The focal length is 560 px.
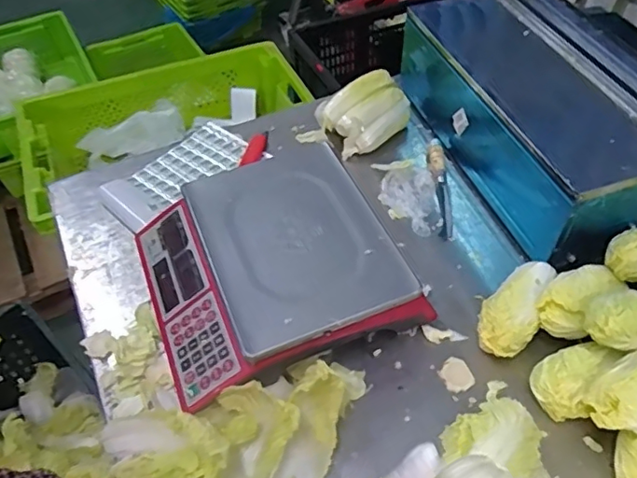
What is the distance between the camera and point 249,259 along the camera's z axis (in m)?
0.68

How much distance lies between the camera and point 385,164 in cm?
92.1

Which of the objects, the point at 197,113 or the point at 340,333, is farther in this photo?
the point at 197,113

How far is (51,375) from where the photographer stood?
1.13 meters

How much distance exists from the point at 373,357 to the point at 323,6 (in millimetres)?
1970

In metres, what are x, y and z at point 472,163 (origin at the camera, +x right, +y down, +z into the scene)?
(0.261, -0.127, 0.947)

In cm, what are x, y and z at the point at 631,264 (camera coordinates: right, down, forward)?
(38.8, 3.2, 68.2)

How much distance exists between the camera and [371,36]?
56.22 inches

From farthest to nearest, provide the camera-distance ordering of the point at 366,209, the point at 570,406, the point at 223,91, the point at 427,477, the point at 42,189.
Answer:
the point at 223,91
the point at 42,189
the point at 366,209
the point at 570,406
the point at 427,477

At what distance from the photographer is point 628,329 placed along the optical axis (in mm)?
577

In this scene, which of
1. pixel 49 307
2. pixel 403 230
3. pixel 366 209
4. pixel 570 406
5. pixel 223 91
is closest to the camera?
pixel 570 406

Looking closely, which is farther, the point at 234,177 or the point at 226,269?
the point at 234,177

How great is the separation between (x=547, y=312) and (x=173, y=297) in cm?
45.7

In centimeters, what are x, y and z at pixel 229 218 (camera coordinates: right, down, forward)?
(-11.1, -2.5, 71.9)

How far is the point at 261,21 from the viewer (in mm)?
2356

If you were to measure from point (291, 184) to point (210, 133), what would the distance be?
0.888 ft

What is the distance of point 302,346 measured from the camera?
629mm

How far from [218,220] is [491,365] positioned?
38.5 centimetres

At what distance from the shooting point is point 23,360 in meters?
1.09

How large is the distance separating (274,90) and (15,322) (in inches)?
29.01

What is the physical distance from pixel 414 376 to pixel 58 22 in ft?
5.14

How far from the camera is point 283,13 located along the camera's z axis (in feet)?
7.77

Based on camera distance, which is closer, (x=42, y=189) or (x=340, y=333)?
(x=340, y=333)
